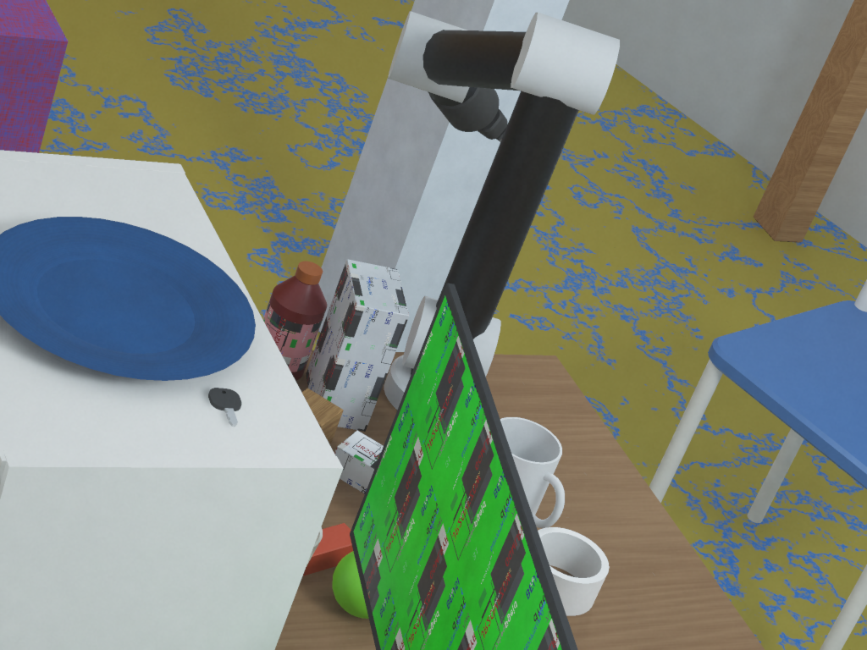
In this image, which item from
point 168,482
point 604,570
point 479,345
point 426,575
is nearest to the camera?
point 168,482

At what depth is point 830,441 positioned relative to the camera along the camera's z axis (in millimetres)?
3170

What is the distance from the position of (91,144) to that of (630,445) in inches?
46.77

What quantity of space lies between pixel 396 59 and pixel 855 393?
1.074 meters

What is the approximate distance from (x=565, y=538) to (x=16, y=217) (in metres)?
0.859

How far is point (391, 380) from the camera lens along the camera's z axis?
2.598 meters

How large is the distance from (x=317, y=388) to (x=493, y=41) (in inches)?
17.85

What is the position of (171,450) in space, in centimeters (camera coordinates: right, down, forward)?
(-19.5, 9.3, 160.1)

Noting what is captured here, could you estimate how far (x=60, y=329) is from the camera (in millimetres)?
1673

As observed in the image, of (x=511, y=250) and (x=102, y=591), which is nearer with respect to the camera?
(x=102, y=591)

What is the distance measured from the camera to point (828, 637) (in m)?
3.240

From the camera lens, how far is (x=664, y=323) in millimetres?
4276

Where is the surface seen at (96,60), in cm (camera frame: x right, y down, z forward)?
(-69.4, -54.4, 442.6)

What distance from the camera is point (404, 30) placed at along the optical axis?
8.625 feet

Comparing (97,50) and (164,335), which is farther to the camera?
(97,50)

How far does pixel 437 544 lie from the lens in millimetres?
1916

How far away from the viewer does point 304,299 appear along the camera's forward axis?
2.519 metres

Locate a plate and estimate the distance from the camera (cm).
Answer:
(121,299), 174.0 cm

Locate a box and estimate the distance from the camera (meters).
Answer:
(358, 340), 2.462 meters
